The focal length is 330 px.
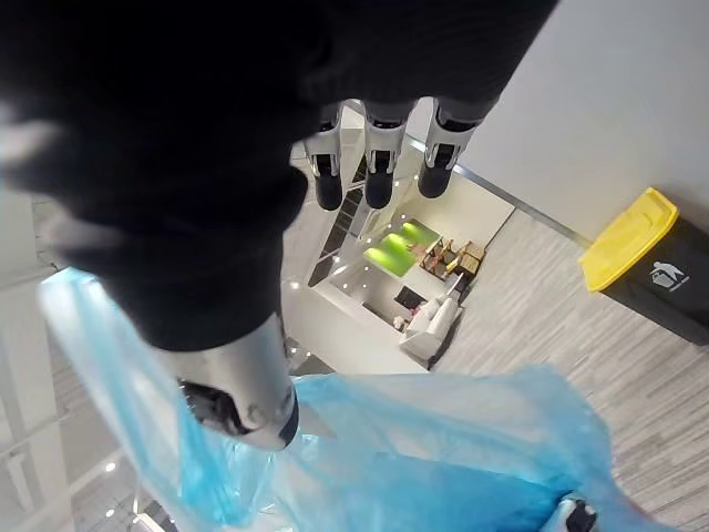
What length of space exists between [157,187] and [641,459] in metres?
1.487

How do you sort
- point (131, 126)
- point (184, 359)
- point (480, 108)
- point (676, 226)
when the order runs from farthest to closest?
point (676, 226)
point (480, 108)
point (184, 359)
point (131, 126)

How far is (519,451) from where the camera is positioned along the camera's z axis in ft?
0.395

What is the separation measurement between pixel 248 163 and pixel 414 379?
119 millimetres

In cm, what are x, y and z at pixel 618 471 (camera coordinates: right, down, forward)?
(88.9, 64.1, 107.6)

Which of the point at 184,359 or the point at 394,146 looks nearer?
the point at 184,359

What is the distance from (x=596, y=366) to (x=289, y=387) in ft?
6.238

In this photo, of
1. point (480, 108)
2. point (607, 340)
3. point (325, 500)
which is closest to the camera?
point (480, 108)

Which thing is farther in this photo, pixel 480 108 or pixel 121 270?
pixel 480 108

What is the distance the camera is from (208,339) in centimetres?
6.2

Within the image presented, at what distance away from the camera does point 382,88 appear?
0.060 m

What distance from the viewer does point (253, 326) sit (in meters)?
0.064

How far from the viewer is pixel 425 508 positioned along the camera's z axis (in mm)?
115

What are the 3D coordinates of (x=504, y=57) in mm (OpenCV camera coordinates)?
(29, -40, 62)

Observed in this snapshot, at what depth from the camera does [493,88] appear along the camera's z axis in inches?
2.84

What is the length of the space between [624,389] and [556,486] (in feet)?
5.227

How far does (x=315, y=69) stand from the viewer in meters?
0.051

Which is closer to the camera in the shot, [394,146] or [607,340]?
[394,146]

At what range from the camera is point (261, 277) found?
0.061 m

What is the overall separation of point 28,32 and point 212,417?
7.1 cm

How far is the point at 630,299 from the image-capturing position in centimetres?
111.8

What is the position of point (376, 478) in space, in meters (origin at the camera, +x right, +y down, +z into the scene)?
(0.011, 0.073, 0.120)

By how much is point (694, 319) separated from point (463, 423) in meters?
1.440
